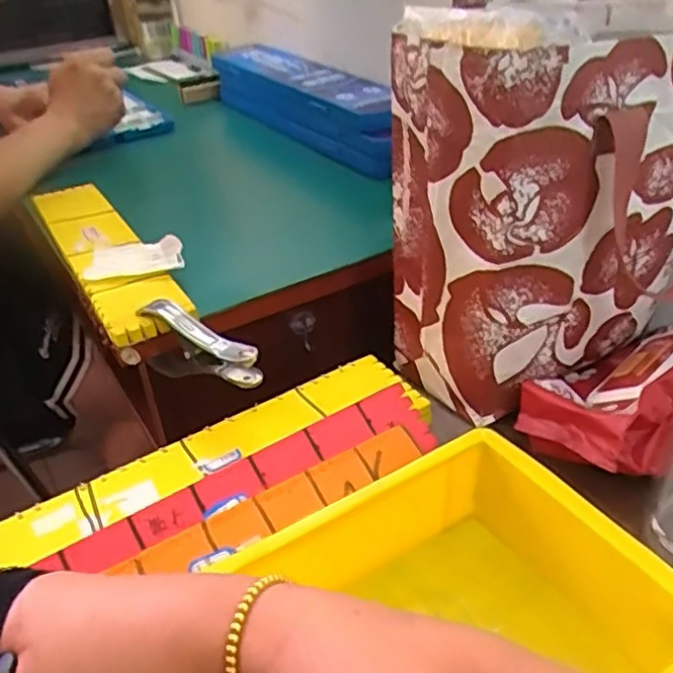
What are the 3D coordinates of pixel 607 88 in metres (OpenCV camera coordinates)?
(0.163, -0.148, 0.411)

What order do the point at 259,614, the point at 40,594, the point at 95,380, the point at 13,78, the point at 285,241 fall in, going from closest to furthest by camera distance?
the point at 259,614 → the point at 40,594 → the point at 95,380 → the point at 285,241 → the point at 13,78

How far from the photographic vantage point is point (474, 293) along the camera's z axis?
19.40 inches

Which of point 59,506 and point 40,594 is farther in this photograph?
point 59,506

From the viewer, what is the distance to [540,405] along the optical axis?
491mm

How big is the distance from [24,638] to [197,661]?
0.239 ft

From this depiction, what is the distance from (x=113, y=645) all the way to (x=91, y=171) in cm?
101.4

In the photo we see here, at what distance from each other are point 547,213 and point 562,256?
0.034 m

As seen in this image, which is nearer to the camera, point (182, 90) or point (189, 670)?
point (189, 670)

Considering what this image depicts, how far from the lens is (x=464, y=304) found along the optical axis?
0.503 meters

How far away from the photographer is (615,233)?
0.463 meters

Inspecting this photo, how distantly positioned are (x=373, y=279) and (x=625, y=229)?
0.249 meters

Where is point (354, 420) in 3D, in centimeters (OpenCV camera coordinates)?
(1.4, 6.4, 50.4)

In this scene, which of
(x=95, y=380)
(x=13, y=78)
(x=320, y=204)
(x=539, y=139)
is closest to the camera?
(x=539, y=139)

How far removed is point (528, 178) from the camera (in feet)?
1.453

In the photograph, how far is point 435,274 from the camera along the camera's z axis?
51.1cm

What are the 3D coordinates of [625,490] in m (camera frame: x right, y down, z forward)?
(0.211, 0.112, 0.482)

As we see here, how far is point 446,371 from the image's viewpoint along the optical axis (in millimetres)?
547

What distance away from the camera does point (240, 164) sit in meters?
1.181

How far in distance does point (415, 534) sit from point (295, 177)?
75.4cm

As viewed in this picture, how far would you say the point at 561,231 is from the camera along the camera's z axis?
463 mm

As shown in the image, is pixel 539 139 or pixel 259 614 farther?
pixel 539 139

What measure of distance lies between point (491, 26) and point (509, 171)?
0.291 ft
